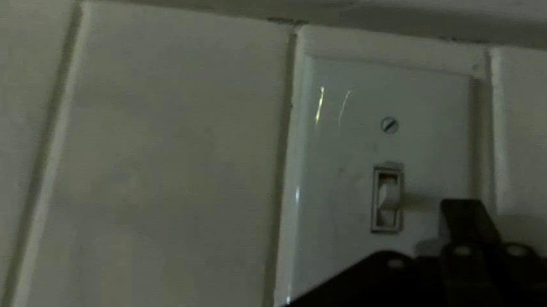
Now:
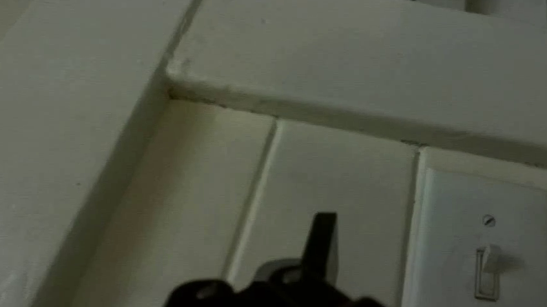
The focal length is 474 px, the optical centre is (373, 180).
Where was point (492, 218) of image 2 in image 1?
[394, 121]
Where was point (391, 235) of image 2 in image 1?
[258, 157]
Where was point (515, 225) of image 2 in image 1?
[425, 127]
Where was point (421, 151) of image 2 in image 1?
[298, 32]
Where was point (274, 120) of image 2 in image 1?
[75, 1]
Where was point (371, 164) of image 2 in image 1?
[225, 57]
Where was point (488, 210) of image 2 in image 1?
[388, 111]
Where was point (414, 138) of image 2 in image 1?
[285, 15]
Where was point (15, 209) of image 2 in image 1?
out of view
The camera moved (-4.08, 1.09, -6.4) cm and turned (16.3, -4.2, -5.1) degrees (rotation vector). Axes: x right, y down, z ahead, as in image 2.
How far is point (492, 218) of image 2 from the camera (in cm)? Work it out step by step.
In image 1: (394, 121)
Lens distortion: small
Corrected for the turn = (394, 121) rotated by (-16.3, 4.2, 5.1) degrees = (429, 260)
Parallax in x = 429 - 492 = -63 px
Pixels from centre = 429 - 373 = 56 px
Depth = (focal length · move right - pixels from centre · move ahead) / parallax = (474 · (-4.08) - 56 · (-6.4)) / (-63) = (-1933.92 - (-358.4)) / (-63) = -1575.52 / (-63) = 25.0 cm
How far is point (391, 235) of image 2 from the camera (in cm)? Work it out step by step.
In image 1: (258, 157)
Lens distortion: small
Corrected for the turn = (258, 157) rotated by (-16.3, 4.2, 5.1) degrees = (289, 284)
Parallax in x = 289 - 391 = -102 px
Pixels from centre = 289 - 373 = -84 px
Depth = (focal length · move right - pixels from centre · move ahead) / parallax = (474 · (-4.08) - (-84) · (-6.4)) / (-102) = (-1933.92 - 537.6) / (-102) = -2471.52 / (-102) = 24.2 cm
